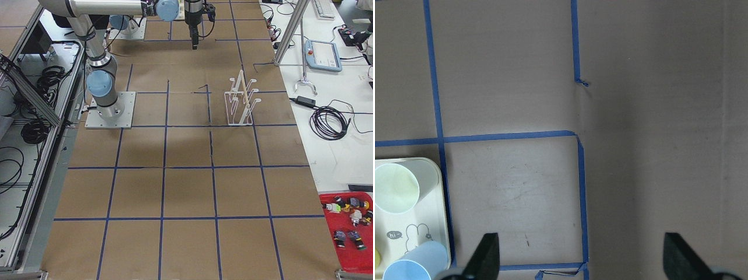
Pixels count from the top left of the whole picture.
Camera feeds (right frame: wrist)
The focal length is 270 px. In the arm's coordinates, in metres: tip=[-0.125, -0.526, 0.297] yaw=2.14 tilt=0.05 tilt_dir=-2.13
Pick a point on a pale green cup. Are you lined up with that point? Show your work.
Pale green cup: pixel (395, 187)
Going straight down, the gripper lands at: (575, 162)
Error right in the picture ≈ -0.293 m
Error up in the picture ≈ -0.033 m
Picture right, in the arm's axes = (cos(yaw), sin(yaw)) = (cos(2.14), sin(2.14)) = (-0.539, 0.842)
Picture up, in the arm's axes = (-sin(yaw), cos(yaw)) = (-0.842, -0.539)
Move = error right * picture right + error up * picture up = -0.293 * (-0.539, 0.842) + (-0.033) * (-0.842, -0.539) = (0.186, -0.229) m
Goal = tip + move = (-0.125, -0.526) + (0.186, -0.229) = (0.061, -0.755) m
Distance to move = sqrt(0.186^2 + (-0.229)^2) = 0.295 m
Lined up (within 0.02 m)? 0.295 >= 0.02, so no
